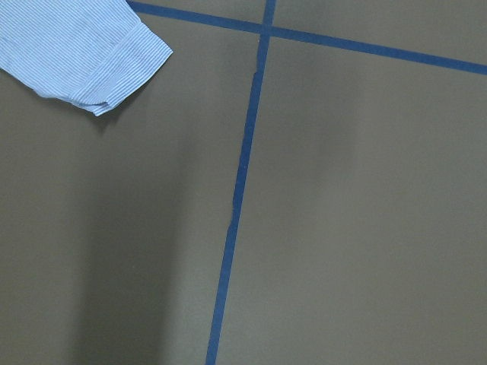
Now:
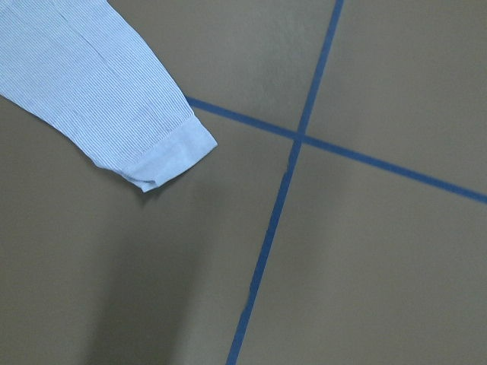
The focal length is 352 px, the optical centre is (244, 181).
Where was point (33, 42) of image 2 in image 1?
out of view
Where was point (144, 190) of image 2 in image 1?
[96, 114]
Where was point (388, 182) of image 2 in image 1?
[373, 67]
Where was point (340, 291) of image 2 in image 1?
[331, 194]
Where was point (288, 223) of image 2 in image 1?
[265, 130]
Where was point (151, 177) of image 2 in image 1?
[102, 99]
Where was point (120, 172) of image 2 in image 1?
[67, 99]
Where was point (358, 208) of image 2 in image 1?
[341, 102]
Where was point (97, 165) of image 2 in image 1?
[40, 95]
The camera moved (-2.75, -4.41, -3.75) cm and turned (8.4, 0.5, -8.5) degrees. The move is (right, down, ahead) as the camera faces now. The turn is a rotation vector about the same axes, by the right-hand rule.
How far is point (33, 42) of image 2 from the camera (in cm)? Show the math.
Match in image 1: out of view, so can't triangulate
Depth ≈ 41.1 cm
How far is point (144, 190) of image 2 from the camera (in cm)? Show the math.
Match in image 1: (96, 114)
Lens distortion: small
Without the rotation = (96, 114) rotated by (-8.4, -0.5, 8.5) degrees = (103, 145)
Disparity in y = 145 - 190 = -45 px
Pixels from centre = 145 - 181 = -36 px
Depth = (focal length * move down - pixels from centre * move ahead) / disparity = (352 * (-4.41) - (-36) * (-3.75)) / (-45) = (-1552.32 - 135) / (-45) = -1687.32 / (-45) = 37.5 cm
